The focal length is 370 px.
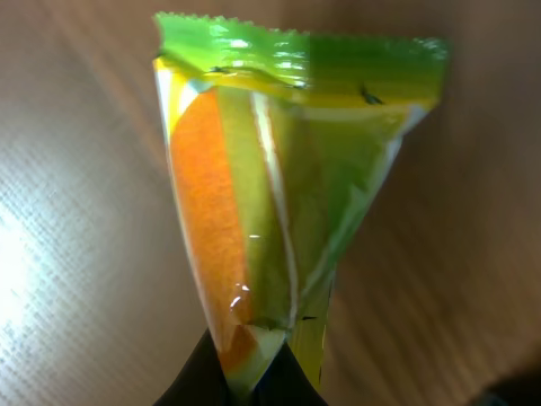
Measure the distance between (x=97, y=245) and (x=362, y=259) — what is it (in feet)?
0.45

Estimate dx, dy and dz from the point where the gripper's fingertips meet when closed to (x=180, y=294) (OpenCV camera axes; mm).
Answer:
(-37, 12, 86)

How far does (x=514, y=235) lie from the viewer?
8.98 inches

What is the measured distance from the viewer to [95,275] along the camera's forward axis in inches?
6.64

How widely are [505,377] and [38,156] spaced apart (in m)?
0.30

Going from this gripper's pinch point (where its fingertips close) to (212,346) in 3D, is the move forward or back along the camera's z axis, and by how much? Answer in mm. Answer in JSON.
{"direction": "back", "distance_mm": 22}

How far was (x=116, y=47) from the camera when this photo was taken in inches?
6.15

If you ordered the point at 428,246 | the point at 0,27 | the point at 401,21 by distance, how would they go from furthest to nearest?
the point at 428,246, the point at 401,21, the point at 0,27

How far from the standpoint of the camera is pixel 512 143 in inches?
8.56

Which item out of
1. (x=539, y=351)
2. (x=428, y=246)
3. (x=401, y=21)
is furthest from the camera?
(x=539, y=351)

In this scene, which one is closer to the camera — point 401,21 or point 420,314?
point 401,21

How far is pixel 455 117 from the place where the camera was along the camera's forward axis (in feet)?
0.67

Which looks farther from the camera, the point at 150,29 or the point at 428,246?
the point at 428,246

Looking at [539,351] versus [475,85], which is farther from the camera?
[539,351]

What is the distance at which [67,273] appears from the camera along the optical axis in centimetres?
16.5

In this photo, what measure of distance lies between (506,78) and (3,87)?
25.2 centimetres

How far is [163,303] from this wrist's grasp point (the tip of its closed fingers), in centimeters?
9.7

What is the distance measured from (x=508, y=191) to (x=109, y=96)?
22.3cm

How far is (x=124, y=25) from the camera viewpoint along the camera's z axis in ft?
0.51

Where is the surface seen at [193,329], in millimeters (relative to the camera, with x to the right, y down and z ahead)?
(-40, 65, 186)

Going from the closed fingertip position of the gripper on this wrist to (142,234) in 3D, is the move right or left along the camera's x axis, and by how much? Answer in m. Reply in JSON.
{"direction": "left", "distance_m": 0.053}

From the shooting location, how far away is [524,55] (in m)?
0.21

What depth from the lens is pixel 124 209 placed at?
16.8 centimetres

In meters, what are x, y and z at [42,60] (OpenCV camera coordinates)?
(-0.098, -0.061, 0.149)

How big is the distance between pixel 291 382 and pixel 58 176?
145mm

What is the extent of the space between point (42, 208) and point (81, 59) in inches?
2.71

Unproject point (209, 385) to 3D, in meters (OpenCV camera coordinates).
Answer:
(-0.010, 0.030, 0.059)
